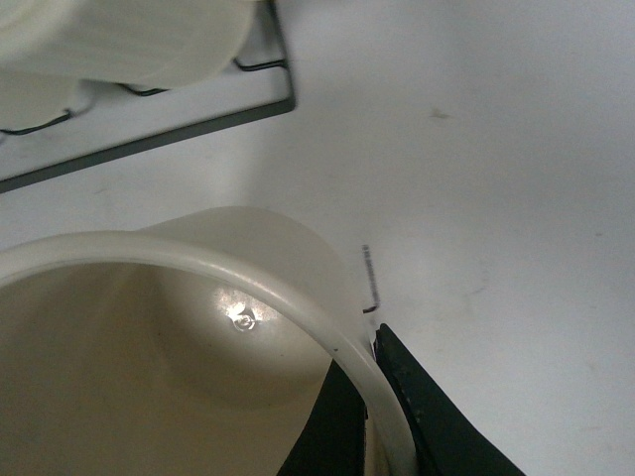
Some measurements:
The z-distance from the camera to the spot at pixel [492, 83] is 214mm.
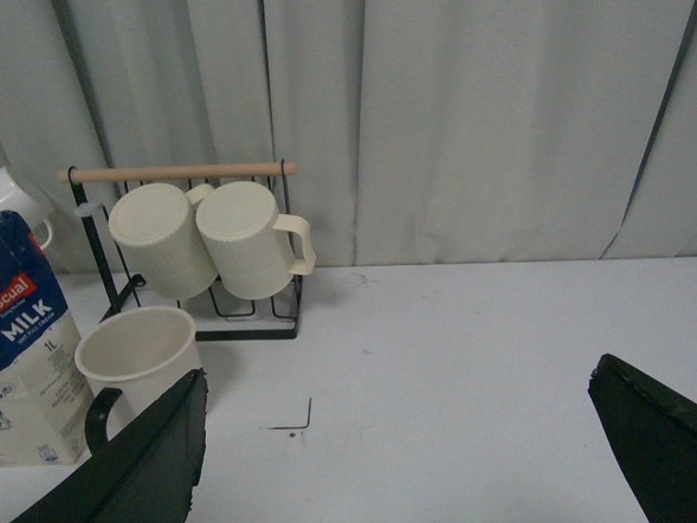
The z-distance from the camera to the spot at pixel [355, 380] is 470mm.
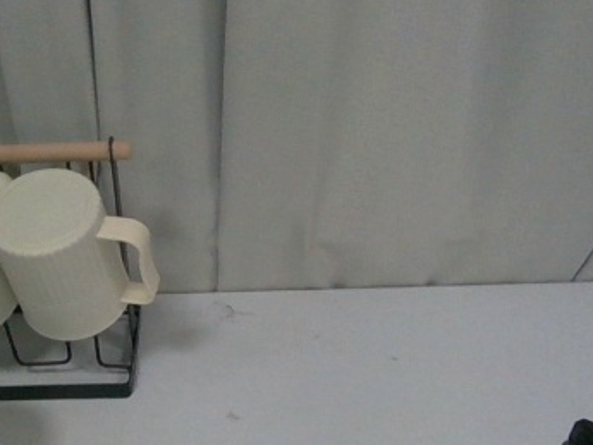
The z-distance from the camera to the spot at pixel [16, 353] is 504mm.
